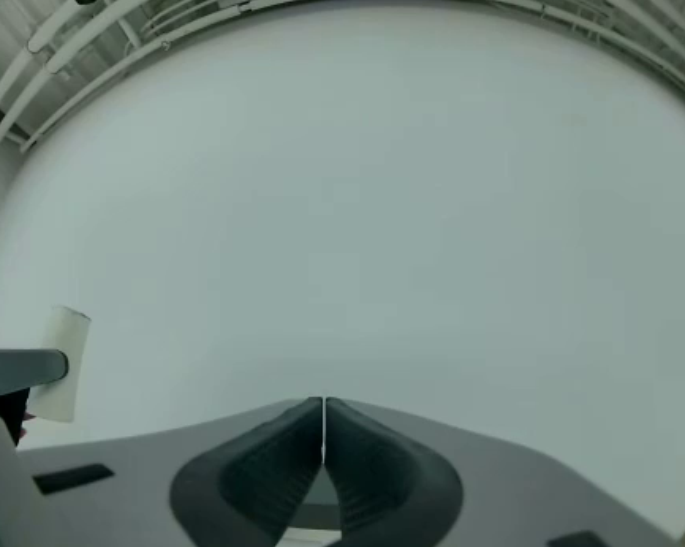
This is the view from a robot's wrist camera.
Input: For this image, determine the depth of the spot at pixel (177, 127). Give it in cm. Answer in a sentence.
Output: The spot at pixel (177, 127) sits about 46.9 cm away.
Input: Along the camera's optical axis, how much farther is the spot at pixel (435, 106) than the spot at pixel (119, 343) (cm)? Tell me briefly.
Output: Approximately 12.4 cm.
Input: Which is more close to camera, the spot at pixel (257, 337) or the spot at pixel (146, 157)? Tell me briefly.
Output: Closer: the spot at pixel (257, 337)
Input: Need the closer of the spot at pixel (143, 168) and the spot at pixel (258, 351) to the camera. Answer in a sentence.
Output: The closer one is the spot at pixel (258, 351).
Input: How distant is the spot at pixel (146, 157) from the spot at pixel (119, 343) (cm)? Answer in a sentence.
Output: I'd say 44.2 cm.
